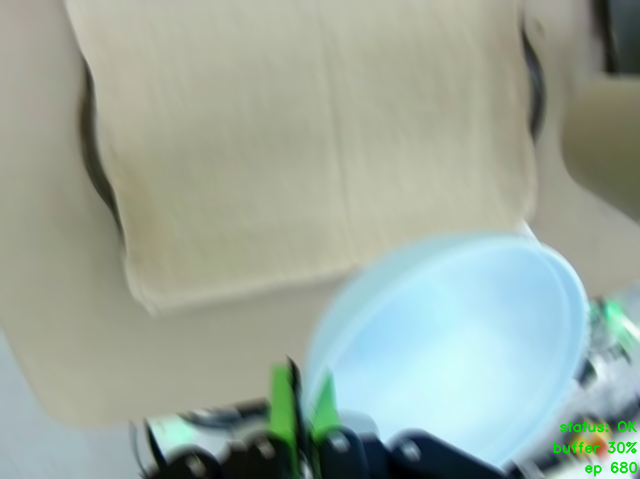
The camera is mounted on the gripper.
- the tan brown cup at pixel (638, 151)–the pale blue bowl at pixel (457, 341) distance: 12 cm.
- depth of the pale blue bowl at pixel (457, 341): 16 cm.
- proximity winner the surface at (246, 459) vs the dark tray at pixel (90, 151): The surface at (246, 459).
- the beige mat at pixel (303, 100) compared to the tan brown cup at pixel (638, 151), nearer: The tan brown cup.
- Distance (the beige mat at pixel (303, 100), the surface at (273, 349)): 25 cm.
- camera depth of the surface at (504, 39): 39 cm.
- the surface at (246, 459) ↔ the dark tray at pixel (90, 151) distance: 31 cm.
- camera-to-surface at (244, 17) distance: 35 cm.
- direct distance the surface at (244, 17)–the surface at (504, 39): 24 cm.
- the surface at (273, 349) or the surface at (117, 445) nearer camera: The surface at (273, 349).
